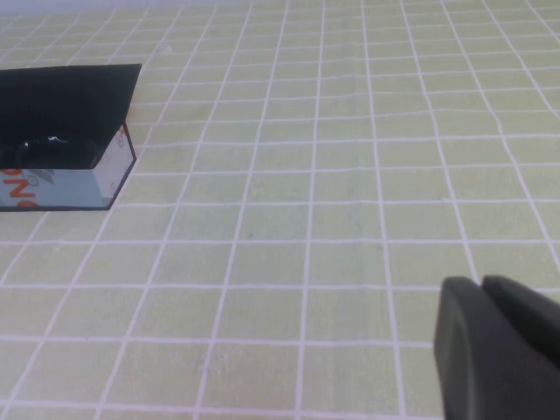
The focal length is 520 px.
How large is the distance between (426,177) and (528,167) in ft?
0.247

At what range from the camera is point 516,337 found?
8.8cm

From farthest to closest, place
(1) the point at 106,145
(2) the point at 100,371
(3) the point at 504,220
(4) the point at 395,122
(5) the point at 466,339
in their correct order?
(4) the point at 395,122, (1) the point at 106,145, (3) the point at 504,220, (2) the point at 100,371, (5) the point at 466,339

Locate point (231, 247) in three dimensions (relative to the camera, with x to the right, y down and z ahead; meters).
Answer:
(-0.027, 0.020, 0.343)

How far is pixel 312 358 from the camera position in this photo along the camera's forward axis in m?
0.273

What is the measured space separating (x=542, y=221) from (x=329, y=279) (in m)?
0.148

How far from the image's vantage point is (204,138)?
0.451 m

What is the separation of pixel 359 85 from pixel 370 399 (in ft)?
1.094

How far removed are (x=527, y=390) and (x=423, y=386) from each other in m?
0.199

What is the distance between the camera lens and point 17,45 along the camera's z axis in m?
0.650

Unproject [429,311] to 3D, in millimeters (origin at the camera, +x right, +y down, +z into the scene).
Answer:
(86, 53, 292)

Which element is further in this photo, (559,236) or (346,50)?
(346,50)

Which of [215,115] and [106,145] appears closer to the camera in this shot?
[106,145]

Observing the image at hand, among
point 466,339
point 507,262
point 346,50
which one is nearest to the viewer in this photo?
point 466,339

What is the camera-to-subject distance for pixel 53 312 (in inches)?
12.26

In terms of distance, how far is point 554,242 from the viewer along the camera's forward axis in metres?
0.328

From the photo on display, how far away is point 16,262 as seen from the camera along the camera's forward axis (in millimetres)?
348

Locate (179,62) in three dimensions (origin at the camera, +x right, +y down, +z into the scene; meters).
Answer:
(-0.101, -0.167, 0.576)

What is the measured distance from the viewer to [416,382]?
25.9 cm

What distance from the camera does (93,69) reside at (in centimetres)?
43.3

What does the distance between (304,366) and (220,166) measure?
0.195m

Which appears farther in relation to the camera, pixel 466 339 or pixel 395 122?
pixel 395 122

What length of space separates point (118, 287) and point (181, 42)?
0.388 m
